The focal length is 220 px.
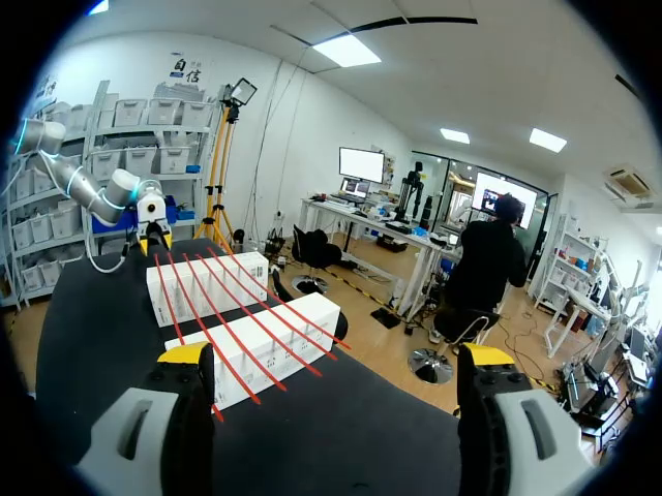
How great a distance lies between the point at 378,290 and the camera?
235.4cm

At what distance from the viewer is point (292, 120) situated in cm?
257.3

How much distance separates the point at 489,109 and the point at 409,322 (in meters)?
3.01

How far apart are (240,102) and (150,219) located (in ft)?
5.53

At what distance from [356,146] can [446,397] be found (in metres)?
4.04

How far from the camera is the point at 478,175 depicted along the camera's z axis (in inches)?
62.59

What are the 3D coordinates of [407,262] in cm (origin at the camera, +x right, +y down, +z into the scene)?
(116.4, 16.5, 346.1)

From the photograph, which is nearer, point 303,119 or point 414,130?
point 303,119

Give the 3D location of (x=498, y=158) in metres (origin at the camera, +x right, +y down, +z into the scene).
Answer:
(3.839, -2.241, 3.754)

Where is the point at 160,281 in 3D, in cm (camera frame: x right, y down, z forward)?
(-31.8, 5.2, 29.9)

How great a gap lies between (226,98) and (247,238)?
6.111ft

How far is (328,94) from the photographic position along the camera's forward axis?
9.164 ft

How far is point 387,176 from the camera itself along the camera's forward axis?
16.353 ft

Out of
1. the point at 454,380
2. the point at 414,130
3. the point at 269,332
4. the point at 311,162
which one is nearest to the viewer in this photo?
the point at 269,332

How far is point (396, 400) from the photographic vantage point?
11.92 inches

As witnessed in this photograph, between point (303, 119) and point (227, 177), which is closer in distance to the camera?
point (227, 177)

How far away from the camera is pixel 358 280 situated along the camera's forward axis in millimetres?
2511

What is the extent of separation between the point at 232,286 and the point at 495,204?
1.52 metres

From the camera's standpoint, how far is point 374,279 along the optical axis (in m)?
2.60

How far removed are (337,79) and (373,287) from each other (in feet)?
10.00

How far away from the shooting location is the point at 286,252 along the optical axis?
281.6 centimetres

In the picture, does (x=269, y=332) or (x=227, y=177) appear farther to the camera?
(x=227, y=177)

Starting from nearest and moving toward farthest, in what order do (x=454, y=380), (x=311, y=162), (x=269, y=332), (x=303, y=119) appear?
(x=269, y=332)
(x=454, y=380)
(x=303, y=119)
(x=311, y=162)
